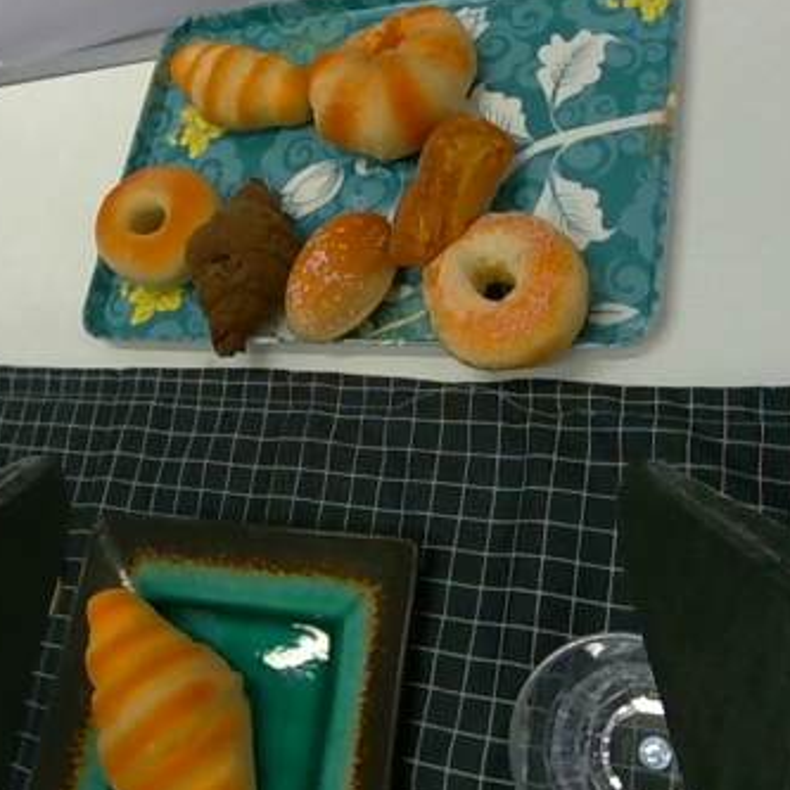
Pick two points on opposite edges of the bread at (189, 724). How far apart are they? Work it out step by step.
Real span ≈ 8.4 cm
Endpoints: (92, 731), (253, 721)
Span in pixels = sqrt((253 - 92)^2 + (731 - 721)^2) = 161 px
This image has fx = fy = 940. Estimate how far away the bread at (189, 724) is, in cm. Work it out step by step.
Distance = focal length * real span / span in pixels = 940 * 8.4 / 161 = 49.0 cm
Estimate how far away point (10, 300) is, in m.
0.694
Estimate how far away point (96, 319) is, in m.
0.642
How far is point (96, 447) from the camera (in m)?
0.602
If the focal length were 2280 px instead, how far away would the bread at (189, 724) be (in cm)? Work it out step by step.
Distance = focal length * real span / span in pixels = 2280 * 8.4 / 161 = 119.0 cm
